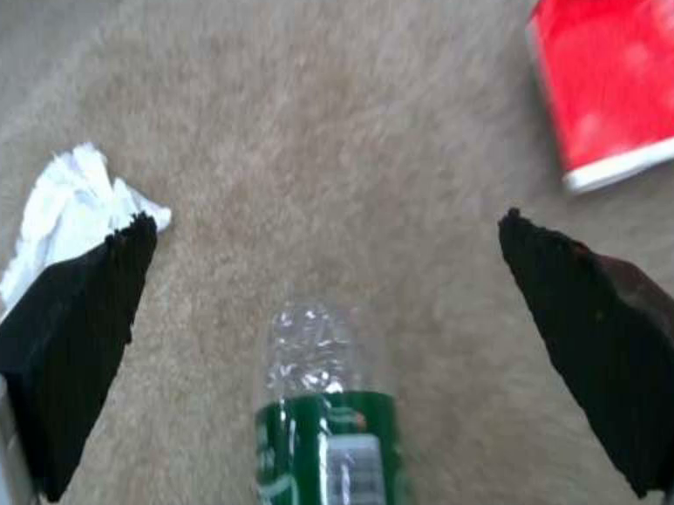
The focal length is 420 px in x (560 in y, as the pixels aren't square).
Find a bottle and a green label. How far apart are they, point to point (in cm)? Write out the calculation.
Bottle: pixel (325, 417), depth ≈ 14.5 cm
Green label: pixel (328, 447), depth ≈ 14.2 cm
Offset in the image plane ≈ 0.7 cm
Depth offset = 14.5 − 14.2 = 0.3 cm
Total distance = √(offset in the image plane² + depth offset²) = √(0.7² + 0.3²) = 0.8 cm
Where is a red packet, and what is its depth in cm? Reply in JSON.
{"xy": [622, 24], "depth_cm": 20.0}
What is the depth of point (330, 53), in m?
0.285
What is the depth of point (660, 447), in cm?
7.4
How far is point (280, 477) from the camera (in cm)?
14.3
